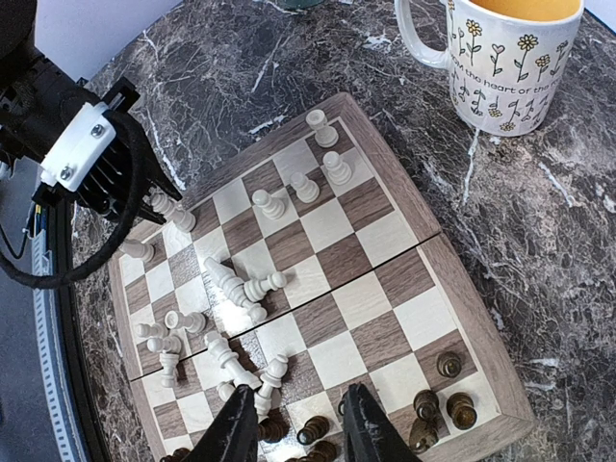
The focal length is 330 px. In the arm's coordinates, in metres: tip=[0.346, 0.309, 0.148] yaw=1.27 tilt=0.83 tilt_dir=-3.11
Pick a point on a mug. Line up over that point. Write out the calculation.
Mug: pixel (509, 58)
Spot straight below the gripper: (361, 369)
Error right in the image ≈ 0.114 m
Error up in the image ≈ 0.157 m
Image right, in the arm's axes = (cos(yaw), sin(yaw)) = (cos(1.27), sin(1.27)) = (0.296, 0.955)
Image up, in the arm's axes = (-sin(yaw), cos(yaw)) = (-0.955, 0.296)
Move = error right · image right + error up · image up = 0.114 · (0.296, 0.955) + 0.157 · (-0.955, 0.296) = (-0.116, 0.155) m
Goal = tip + move = (0.346, 0.309) + (-0.116, 0.155) = (0.230, 0.464) m
Distance to move = √((-0.116)² + 0.155²) = 0.194 m
Already lined up (within 0.02 m)? 0.194 ≥ 0.02, so no
